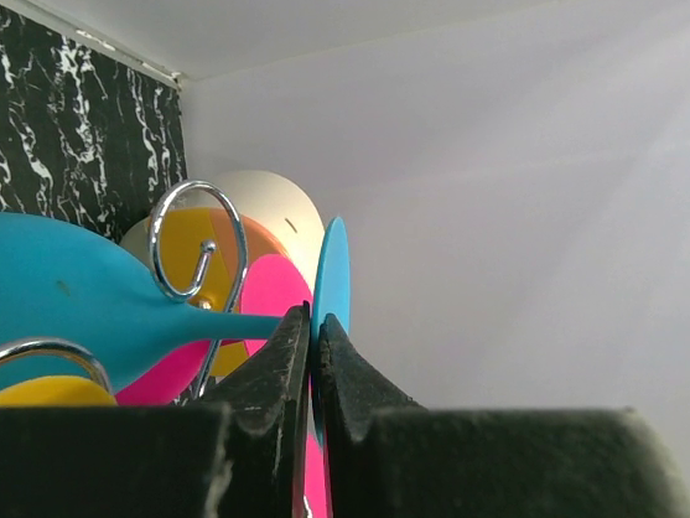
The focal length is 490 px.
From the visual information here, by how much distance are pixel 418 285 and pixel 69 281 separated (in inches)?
26.32

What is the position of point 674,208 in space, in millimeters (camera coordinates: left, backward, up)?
(-455, -686, 70)

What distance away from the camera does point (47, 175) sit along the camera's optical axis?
0.52m

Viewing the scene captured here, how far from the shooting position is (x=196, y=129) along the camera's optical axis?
0.86 m

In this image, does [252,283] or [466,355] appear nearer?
[252,283]

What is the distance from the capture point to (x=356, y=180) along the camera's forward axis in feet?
2.63

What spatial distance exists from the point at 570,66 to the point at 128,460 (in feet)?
2.71

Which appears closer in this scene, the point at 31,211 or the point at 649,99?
the point at 31,211

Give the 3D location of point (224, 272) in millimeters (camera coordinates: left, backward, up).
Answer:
(133, -530, -14)

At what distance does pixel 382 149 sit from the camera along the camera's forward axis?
2.597 ft

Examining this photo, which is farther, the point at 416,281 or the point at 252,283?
the point at 416,281

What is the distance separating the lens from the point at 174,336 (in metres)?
0.16

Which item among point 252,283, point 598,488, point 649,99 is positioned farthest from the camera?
point 649,99

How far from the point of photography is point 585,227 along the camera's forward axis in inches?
28.17

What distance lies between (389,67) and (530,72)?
21.6 centimetres

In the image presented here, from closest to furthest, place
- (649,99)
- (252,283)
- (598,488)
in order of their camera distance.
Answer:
1. (598,488)
2. (252,283)
3. (649,99)

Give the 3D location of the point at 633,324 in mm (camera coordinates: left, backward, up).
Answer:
(-410, -707, -92)

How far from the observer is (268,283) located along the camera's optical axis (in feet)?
0.81

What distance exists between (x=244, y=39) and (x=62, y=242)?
2.238 ft

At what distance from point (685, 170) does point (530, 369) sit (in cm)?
35.1

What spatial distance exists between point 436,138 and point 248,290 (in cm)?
60.7

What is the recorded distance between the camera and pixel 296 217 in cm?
60.2

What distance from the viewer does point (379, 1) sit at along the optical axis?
2.233ft
